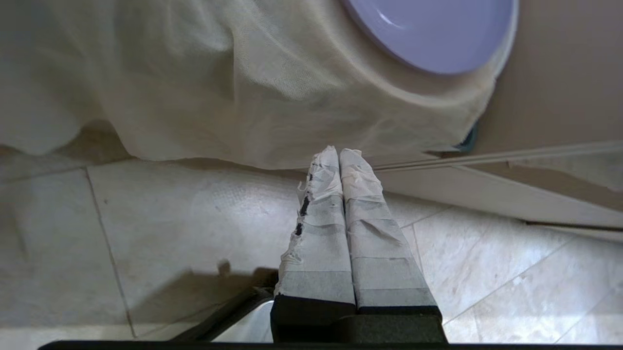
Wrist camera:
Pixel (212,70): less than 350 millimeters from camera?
yes
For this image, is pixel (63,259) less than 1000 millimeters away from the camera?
yes
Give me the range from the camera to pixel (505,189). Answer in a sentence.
The distance between the lens and pixel (505,189) is 539 millimeters.
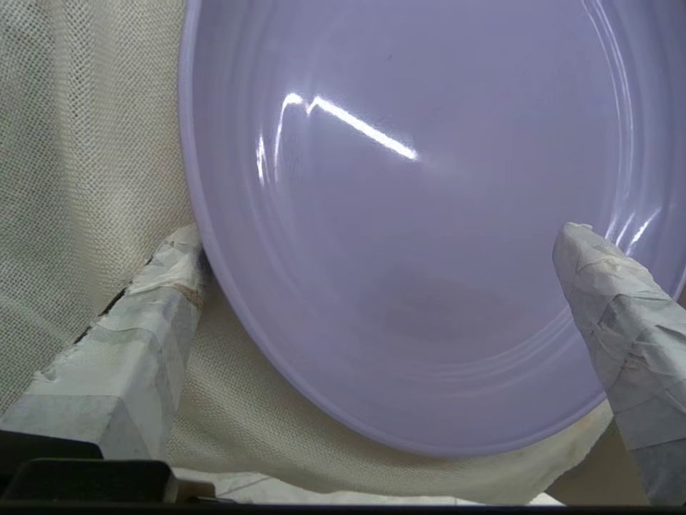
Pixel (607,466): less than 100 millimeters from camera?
no
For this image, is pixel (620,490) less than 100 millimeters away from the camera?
no
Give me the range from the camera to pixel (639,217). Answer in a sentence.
The distance between the lens and pixel (639,217) is 181 millimeters.
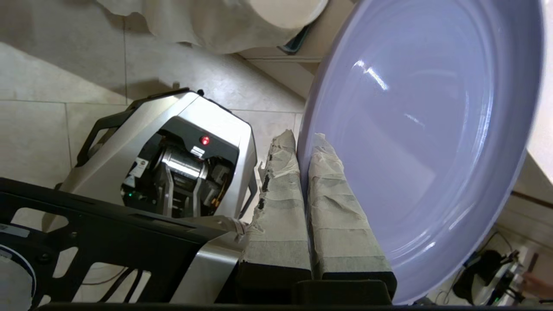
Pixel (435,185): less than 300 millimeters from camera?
yes
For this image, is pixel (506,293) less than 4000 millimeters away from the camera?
yes
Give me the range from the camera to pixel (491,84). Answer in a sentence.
The distance between the lens and pixel (491,84) is 176 millimeters.
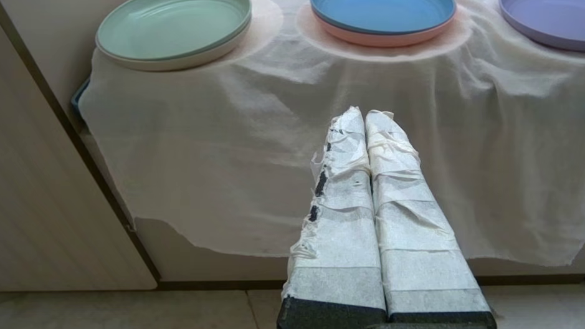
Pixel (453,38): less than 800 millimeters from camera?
yes
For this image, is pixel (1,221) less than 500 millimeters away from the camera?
no
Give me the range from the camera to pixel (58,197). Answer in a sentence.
The distance between the lens and pixel (58,197) is 607 millimeters.
